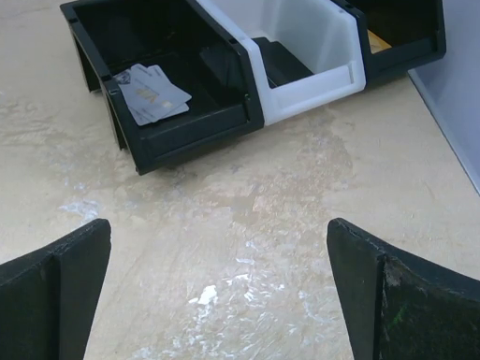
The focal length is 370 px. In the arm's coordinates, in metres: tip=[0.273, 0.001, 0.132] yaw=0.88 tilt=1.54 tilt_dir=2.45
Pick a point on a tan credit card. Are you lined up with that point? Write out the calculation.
Tan credit card: pixel (379, 42)
Going straight down, the gripper lands at: (215, 320)
Offset right in the picture ≈ 0.201 m
Offset up in the picture ≈ 0.339 m
Picture right, in the arm's axes = (cos(yaw), sin(yaw)) = (cos(0.88), sin(0.88)) = (0.637, 0.771)
Picture up, in the arm's axes = (-sin(yaw), cos(yaw)) = (-0.771, 0.637)
Move = offset right * picture right + offset up * picture up = 0.201 * (0.637, 0.771) + 0.339 * (-0.771, 0.637) = (-0.133, 0.371) m
New position = tip + move = (0.273, 0.001) + (-0.133, 0.371) = (0.140, 0.372) m
Length of the move = sqrt((-0.133)^2 + 0.371^2) = 0.394 m
Lined up (within 0.02 m)? 0.394 >= 0.02, so no
